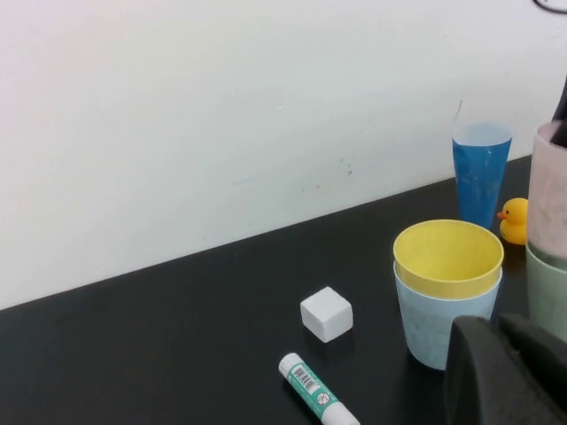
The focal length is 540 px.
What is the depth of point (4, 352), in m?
0.533
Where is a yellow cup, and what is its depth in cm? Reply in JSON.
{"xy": [447, 258], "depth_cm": 43.7}
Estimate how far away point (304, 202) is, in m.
0.664
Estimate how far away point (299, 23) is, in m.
0.554
